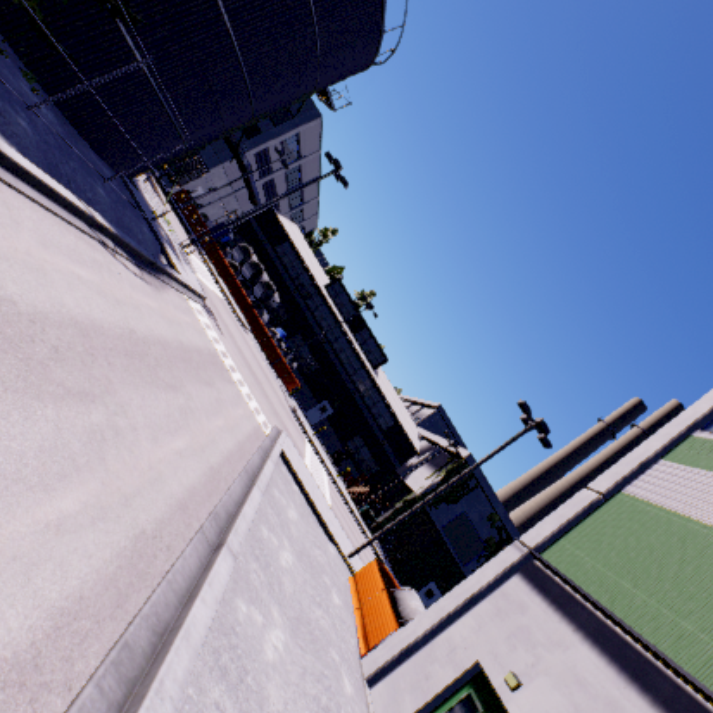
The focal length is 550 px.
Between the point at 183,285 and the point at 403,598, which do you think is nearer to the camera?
the point at 403,598

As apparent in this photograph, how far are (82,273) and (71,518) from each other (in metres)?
6.37

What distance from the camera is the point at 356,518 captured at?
4425cm

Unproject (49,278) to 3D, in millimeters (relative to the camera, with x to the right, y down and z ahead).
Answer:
(-4775, -1321, 9288)

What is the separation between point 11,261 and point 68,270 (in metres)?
2.27

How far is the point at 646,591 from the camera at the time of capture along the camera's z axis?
11.1 metres

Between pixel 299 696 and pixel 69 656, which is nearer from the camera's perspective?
pixel 69 656

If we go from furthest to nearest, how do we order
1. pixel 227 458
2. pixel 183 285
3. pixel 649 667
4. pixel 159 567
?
pixel 183 285 > pixel 227 458 > pixel 649 667 > pixel 159 567

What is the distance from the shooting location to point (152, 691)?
5344mm

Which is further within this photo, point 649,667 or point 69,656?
point 649,667

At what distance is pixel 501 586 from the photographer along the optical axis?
48.1 feet

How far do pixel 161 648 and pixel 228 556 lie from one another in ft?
9.65

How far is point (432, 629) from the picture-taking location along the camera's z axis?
48.0 ft

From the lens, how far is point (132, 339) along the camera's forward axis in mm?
12011

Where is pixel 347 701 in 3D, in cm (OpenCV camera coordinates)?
(-5, 669, 1213)

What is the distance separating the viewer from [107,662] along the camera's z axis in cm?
540

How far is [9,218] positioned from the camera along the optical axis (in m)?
9.05

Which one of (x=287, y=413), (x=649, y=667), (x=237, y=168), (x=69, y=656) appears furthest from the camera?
(x=237, y=168)

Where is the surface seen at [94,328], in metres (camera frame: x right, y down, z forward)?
(-4.39, -0.58, 10.07)

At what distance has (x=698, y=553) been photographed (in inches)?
434

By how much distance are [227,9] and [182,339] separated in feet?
36.0

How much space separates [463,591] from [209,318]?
56.6 feet

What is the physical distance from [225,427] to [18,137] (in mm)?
8530
